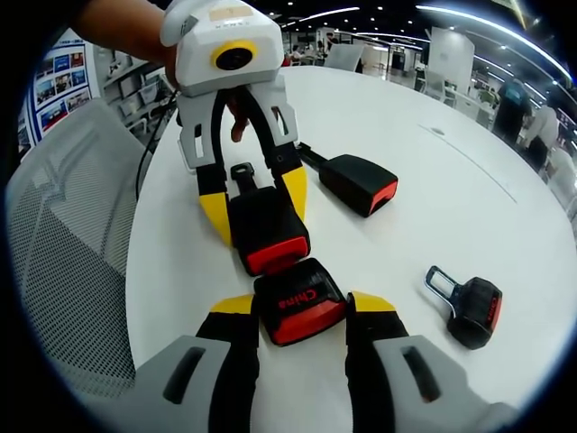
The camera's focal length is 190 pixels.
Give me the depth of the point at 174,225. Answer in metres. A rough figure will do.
The depth is 0.18 m.
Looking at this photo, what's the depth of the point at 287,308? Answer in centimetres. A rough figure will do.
Estimated at 10 cm.
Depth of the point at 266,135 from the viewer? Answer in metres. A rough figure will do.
About 0.15 m.
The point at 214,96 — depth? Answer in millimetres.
About 116 mm from the camera.
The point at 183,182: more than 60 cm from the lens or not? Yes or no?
no
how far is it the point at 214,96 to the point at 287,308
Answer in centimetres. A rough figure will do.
That's roughly 15 cm.
